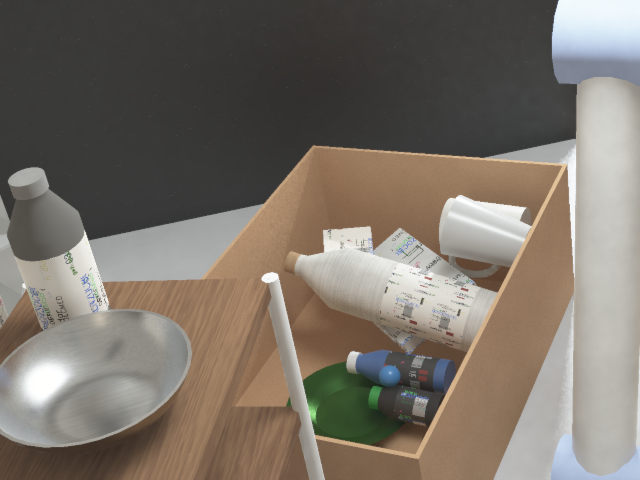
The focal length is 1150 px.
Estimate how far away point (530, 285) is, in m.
1.51
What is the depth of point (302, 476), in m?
1.28
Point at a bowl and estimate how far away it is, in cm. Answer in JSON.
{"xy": [92, 381], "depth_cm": 94.5}
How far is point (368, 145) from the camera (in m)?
2.07
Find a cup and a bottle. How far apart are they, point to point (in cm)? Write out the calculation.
Cup: pixel (482, 233), depth ≈ 152.6 cm
Bottle: pixel (395, 295), depth ≈ 152.4 cm
Gap across the image ≈ 14.2 cm
Depth gap = 152.6 − 152.4 = 0.2 cm
Straight-line distance = √(gap across the image² + depth gap²) = √(14.2² + 0.2²) = 14.2 cm
